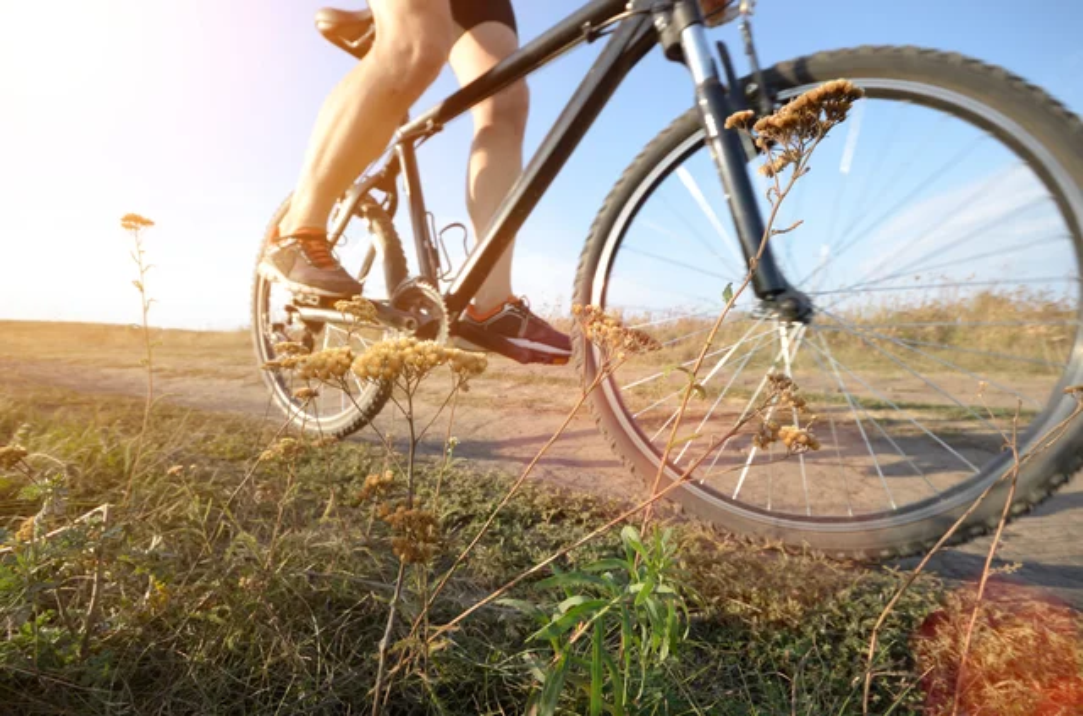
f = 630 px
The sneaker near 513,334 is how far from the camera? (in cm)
133.7 cm
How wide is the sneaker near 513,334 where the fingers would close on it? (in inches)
4.7 in
